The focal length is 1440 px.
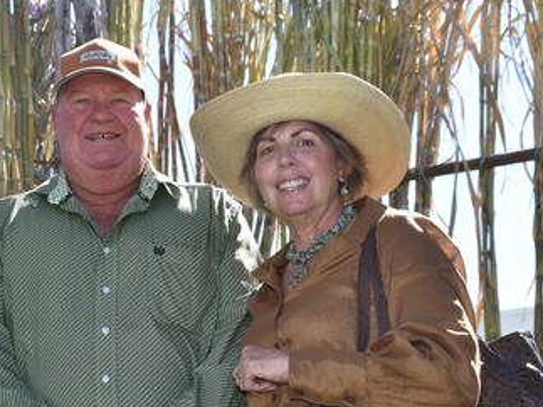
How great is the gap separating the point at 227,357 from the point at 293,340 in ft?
0.83

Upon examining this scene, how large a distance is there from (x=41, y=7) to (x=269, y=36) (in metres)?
0.73

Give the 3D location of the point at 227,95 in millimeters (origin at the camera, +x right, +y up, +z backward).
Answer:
(-77, 190, -2536)

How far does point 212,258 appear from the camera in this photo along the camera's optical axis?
2.57m

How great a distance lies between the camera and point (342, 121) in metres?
2.40

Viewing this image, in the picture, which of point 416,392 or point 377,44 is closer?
point 416,392

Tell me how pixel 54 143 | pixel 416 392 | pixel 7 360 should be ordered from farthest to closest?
pixel 54 143
pixel 7 360
pixel 416 392

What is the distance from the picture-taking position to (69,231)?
2.52 m

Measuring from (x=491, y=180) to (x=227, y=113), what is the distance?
1165 mm

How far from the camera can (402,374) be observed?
2.03m

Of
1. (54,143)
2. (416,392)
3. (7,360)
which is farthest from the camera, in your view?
(54,143)

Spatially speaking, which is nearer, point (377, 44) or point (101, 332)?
point (101, 332)

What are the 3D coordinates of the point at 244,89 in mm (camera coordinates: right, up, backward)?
(-47, 197, -2509)

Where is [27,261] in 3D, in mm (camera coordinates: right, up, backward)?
(-422, -101, -2481)

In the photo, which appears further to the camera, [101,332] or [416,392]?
[101,332]

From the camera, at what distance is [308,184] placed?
2.32 metres

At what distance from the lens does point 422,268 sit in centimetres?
213

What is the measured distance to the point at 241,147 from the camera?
8.57 feet

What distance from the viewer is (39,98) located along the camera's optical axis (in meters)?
3.14

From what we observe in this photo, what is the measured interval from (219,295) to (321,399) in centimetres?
50

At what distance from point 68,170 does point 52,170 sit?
2.11 ft

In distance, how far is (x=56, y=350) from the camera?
2.42 meters

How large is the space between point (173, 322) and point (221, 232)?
221 millimetres
